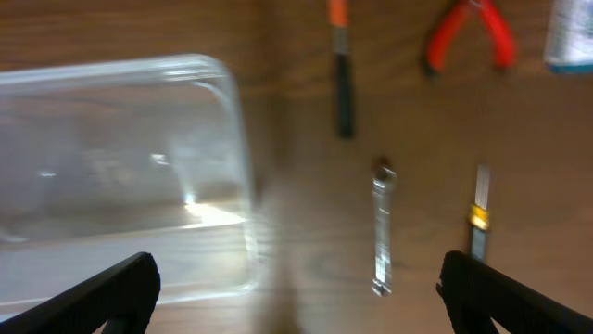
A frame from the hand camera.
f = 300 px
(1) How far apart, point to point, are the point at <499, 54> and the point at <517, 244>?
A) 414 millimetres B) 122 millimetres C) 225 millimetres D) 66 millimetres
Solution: C
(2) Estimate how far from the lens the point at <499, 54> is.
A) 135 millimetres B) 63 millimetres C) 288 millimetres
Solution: C
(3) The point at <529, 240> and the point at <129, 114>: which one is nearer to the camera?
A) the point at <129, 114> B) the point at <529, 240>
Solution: A
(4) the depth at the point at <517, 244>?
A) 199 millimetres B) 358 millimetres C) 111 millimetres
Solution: B
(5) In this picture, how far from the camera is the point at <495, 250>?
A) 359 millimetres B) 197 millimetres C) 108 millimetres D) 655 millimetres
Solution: A
